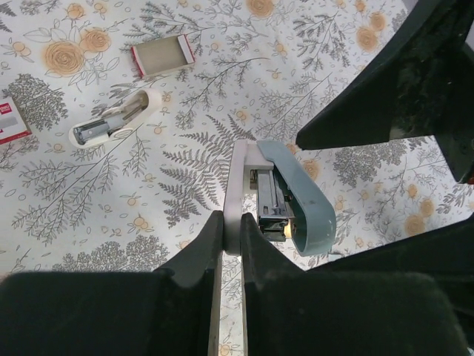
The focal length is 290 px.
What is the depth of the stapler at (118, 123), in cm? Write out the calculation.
True size ~ 3.4 cm
Edges: (110, 108), (125, 136)
Apparent size = sqrt((125 - 110)**2 + (136 - 108)**2) = 32 px
Distance = focal length * true size / apparent size = 290 * 3.4 / 32 = 30.8 cm
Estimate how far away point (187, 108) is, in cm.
35.5
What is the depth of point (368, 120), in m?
0.162
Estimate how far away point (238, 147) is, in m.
0.203
